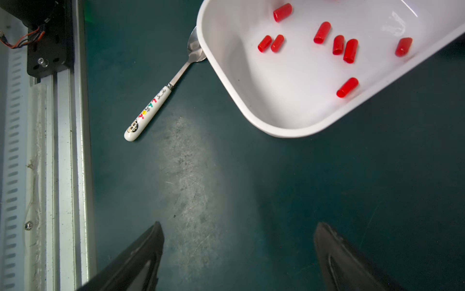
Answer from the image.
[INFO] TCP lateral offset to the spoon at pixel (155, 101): 0.109 m left
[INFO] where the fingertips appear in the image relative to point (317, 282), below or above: above
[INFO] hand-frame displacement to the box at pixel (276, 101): 0.050 m right / 0.040 m up / 0.143 m forward
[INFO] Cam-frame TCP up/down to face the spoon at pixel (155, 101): up
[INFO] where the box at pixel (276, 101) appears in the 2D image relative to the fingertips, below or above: above
